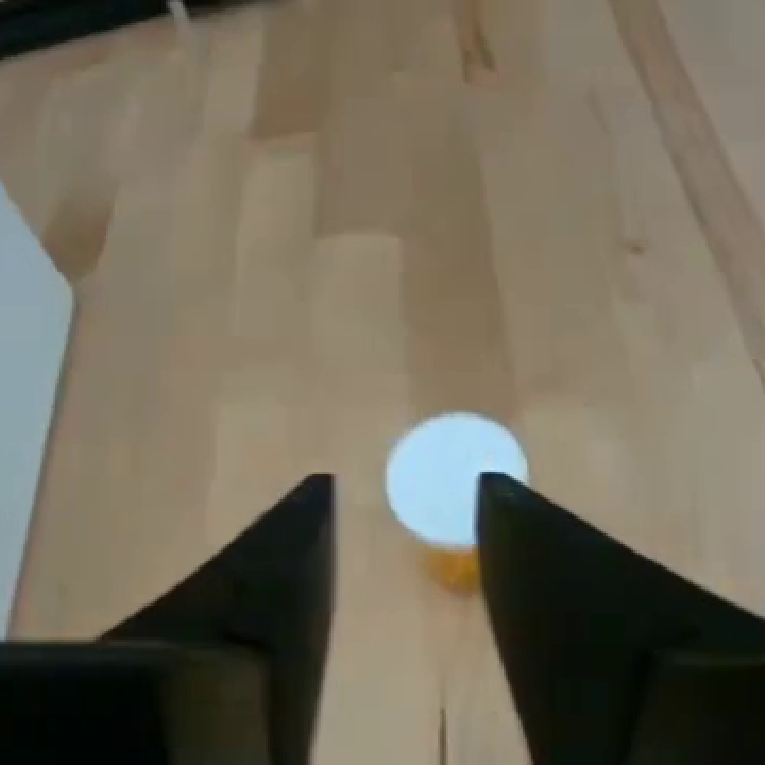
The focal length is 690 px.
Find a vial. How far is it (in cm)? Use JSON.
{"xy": [457, 479], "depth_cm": 21.8}
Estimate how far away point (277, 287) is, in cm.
37.7
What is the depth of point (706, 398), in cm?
28.0
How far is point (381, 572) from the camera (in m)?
0.28
